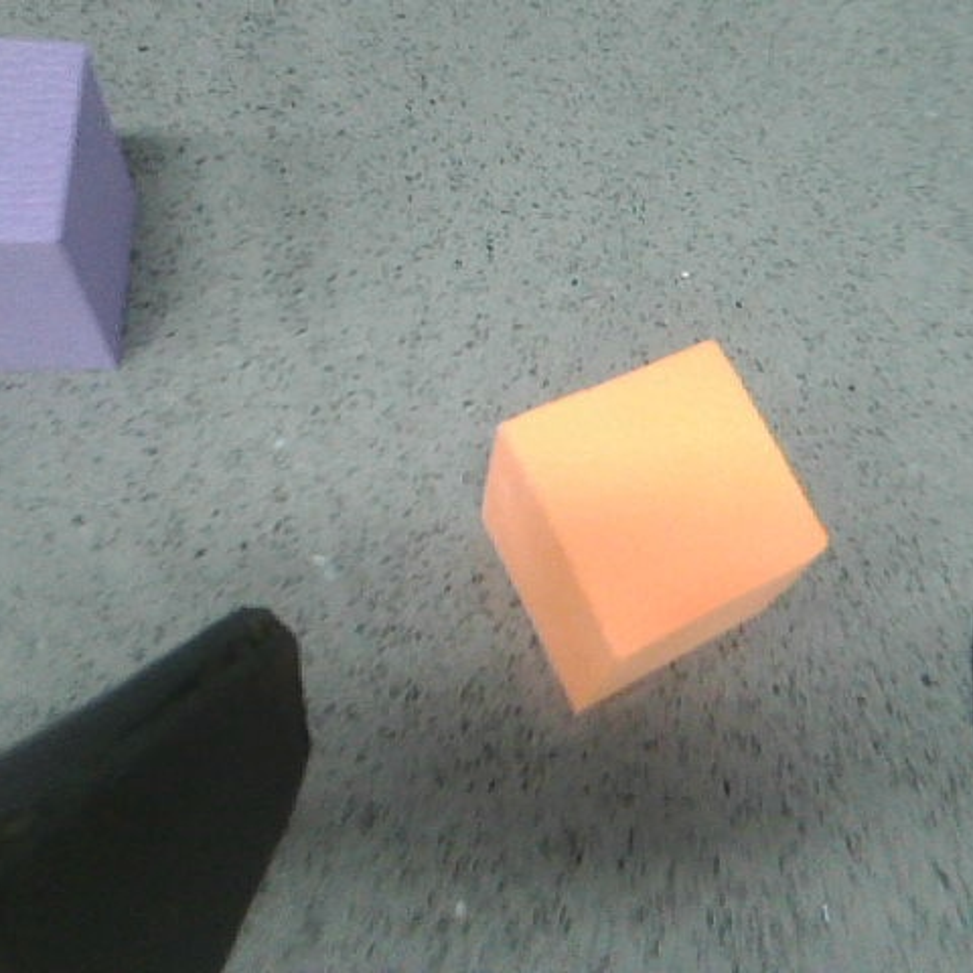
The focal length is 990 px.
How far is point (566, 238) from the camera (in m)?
0.33
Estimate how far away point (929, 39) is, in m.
0.40
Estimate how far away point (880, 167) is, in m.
0.37
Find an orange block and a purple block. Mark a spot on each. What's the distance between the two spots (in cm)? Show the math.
Orange block: at (647, 515), depth ≈ 21.9 cm
Purple block: at (57, 183), depth ≈ 22.7 cm
Offset across the image ≈ 15.3 cm
Depth offset = 22.7 - 21.9 = 0.8 cm
Total distance = √(offset across the image² + depth offset²) = √(15.3² + 0.8²) = 15.3 cm
